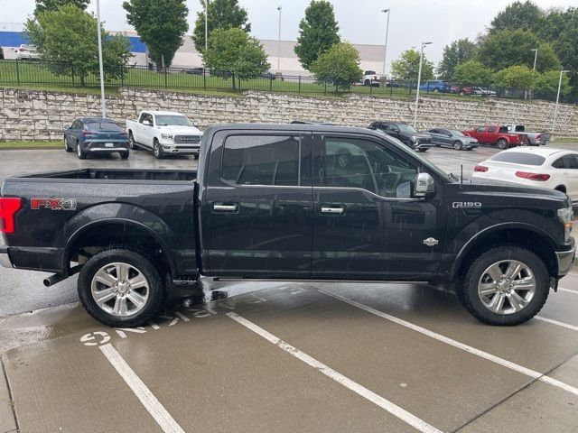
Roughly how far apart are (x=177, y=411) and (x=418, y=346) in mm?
2303

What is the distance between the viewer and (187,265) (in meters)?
4.93

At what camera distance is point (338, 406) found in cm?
363

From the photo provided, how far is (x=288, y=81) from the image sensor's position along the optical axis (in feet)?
138

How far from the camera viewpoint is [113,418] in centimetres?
346

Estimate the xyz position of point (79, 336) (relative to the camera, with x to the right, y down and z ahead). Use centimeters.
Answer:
(-202, 115, 483)

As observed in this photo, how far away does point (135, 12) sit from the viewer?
43.4 meters

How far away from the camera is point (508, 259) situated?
16.4 feet

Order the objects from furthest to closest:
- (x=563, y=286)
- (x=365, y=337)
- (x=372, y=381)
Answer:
(x=563, y=286), (x=365, y=337), (x=372, y=381)

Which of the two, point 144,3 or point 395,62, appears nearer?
point 144,3

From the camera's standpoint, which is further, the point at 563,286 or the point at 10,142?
the point at 10,142

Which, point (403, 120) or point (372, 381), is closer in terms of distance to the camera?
point (372, 381)

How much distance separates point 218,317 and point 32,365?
5.95 ft

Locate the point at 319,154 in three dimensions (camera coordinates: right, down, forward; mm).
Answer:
(297, -607, 4918)

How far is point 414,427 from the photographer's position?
11.1 ft

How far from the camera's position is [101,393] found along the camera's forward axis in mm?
3789

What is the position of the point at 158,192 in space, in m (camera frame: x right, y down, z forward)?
(-1.25, -0.23, 4.80)

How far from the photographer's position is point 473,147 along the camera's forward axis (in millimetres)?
33250

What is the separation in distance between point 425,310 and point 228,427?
3.04 meters

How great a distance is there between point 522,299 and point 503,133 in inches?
1356

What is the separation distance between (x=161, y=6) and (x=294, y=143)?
141 feet

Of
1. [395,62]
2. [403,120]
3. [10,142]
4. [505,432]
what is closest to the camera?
[505,432]

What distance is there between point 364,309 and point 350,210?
1.39m
